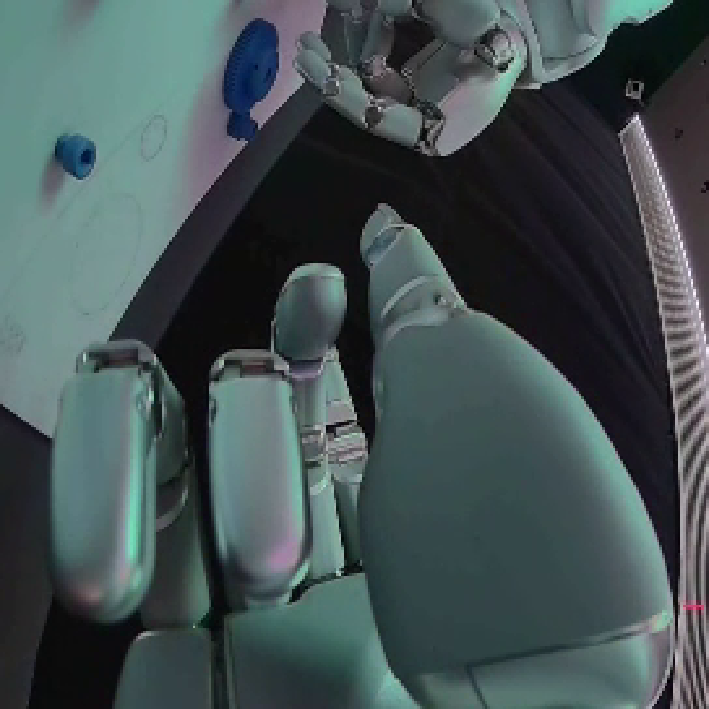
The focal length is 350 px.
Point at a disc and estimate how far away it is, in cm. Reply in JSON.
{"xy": [251, 66], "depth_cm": 19.7}
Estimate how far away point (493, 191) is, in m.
1.084
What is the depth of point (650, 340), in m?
1.353
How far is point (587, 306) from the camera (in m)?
1.144
